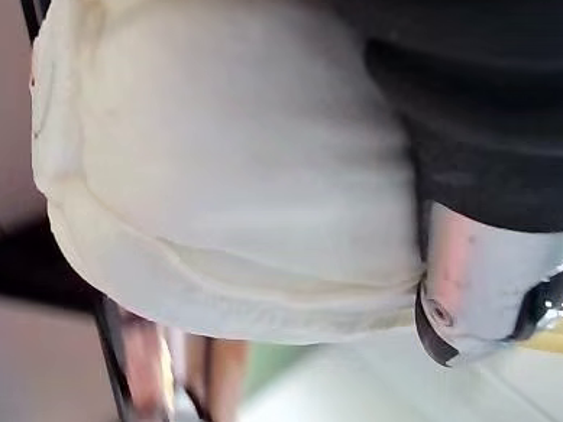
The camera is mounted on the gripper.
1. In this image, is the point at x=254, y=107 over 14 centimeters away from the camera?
no
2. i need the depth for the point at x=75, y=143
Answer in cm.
From the lens, the point at x=75, y=143 is about 9 centimeters away.
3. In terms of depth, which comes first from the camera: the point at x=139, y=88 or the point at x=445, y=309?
Checking the point at x=139, y=88 against the point at x=445, y=309, the one with less depth is the point at x=139, y=88.
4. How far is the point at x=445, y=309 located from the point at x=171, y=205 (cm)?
The distance from the point at x=445, y=309 to the point at x=171, y=205 is 6 centimeters.
